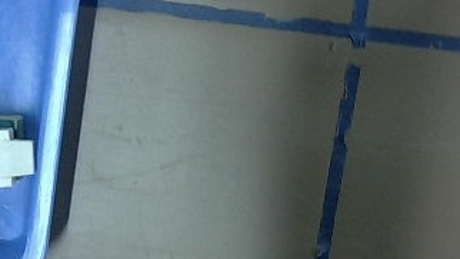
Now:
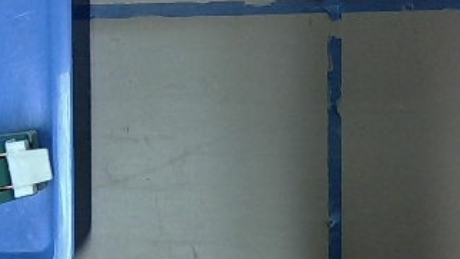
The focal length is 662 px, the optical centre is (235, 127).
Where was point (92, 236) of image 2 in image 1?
[67, 232]
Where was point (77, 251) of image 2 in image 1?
[50, 245]
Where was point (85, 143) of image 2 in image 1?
[73, 136]
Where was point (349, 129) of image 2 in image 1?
[352, 161]
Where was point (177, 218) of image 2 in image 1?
[161, 226]
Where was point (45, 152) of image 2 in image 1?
[29, 144]
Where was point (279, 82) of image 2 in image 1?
[288, 102]
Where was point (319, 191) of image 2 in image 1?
[311, 219]
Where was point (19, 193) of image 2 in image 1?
out of view
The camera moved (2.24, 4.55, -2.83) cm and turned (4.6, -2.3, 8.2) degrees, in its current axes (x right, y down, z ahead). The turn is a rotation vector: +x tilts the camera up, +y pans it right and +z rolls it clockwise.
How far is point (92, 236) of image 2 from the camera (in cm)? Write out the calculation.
In image 1: (67, 232)
Lens distortion: small
With the camera's turn undone = (67, 232) rotated by (-4.6, 2.3, -8.2) degrees = (113, 307)
Disparity in y = 307 - 236 = 71 px
Pixels from centre = 307 - 127 = 180 px
Depth = (focal length × move down - pixels from centre × move ahead) / disparity = (662 × 4.55 - 180 × (-2.83)) / 71 = (3012.1 - (-509.4)) / 71 = 3521.5 / 71 = 49.6 cm
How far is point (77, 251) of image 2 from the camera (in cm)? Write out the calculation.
In image 1: (50, 245)
Lens distortion: small
With the camera's turn undone = (50, 245) rotated by (-4.6, 2.3, -8.2) degrees = (98, 323)
Disparity in y = 323 - 251 = 72 px
Pixels from centre = 323 - 127 = 196 px
Depth = (focal length × move down - pixels from centre × move ahead) / disparity = (662 × 4.55 - 196 × (-2.83)) / 72 = (3012.1 - (-554.68)) / 72 = 3566.78 / 72 = 49.5 cm
